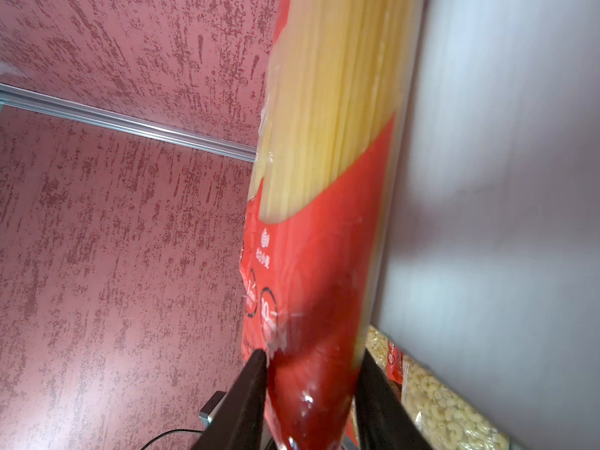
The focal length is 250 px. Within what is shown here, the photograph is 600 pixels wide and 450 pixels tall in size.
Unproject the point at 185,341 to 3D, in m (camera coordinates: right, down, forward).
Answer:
(-0.310, 0.294, 0.701)

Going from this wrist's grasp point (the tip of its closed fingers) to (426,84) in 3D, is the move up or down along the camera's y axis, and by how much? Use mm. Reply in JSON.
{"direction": "up", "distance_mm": 83}

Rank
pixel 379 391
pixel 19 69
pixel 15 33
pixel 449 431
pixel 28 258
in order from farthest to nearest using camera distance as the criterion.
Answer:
pixel 28 258 > pixel 19 69 > pixel 15 33 > pixel 449 431 > pixel 379 391

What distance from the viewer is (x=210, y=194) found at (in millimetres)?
755

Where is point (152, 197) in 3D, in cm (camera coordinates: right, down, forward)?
(-40.6, -7.2, 70.7)

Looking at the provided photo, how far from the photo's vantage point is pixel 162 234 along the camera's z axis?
706mm

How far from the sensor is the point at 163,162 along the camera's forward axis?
722mm

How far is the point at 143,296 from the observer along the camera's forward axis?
67.9 centimetres

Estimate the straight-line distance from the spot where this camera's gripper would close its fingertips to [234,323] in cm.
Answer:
71.0

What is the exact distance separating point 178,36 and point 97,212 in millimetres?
496

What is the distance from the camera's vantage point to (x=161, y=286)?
695 millimetres

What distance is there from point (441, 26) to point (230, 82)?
50.1 centimetres

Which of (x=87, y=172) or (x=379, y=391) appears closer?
(x=379, y=391)

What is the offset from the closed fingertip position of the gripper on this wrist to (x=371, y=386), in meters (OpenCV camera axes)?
(0.019, -0.005, -0.022)

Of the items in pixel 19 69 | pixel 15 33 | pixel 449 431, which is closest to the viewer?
pixel 449 431

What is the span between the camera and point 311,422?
75 mm

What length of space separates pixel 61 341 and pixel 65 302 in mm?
84

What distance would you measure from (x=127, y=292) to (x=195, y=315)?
0.581 feet

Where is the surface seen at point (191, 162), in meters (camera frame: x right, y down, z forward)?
(-0.318, -0.173, 0.746)

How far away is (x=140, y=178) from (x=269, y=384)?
0.764 m

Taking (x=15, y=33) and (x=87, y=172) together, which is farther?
(x=87, y=172)

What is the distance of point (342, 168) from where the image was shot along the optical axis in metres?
0.067

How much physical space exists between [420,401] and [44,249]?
2.842ft

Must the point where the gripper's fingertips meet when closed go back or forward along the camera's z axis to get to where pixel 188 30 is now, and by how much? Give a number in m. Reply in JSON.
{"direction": "forward", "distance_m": 0.281}

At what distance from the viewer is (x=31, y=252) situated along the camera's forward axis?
2.023 ft

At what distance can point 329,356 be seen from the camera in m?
0.071

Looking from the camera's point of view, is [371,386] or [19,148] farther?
[19,148]
